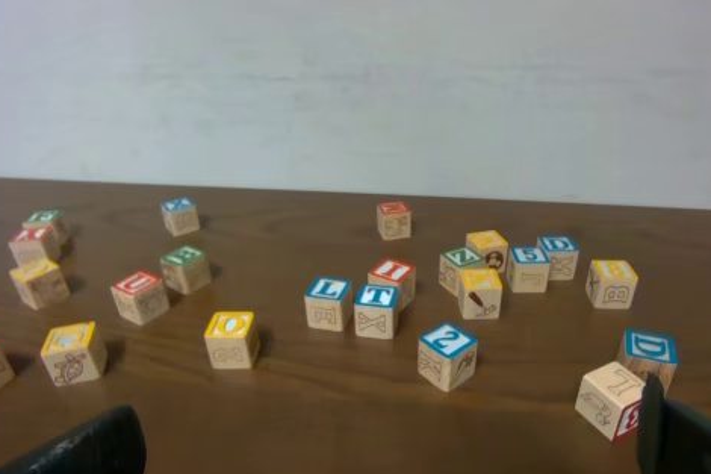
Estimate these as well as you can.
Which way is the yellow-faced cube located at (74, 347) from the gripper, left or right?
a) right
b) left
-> b) left
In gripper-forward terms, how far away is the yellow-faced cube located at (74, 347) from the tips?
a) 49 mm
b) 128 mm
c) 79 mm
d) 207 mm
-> d) 207 mm
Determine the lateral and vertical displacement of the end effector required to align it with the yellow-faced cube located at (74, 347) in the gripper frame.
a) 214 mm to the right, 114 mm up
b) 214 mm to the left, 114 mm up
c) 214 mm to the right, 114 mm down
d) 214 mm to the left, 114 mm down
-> d) 214 mm to the left, 114 mm down
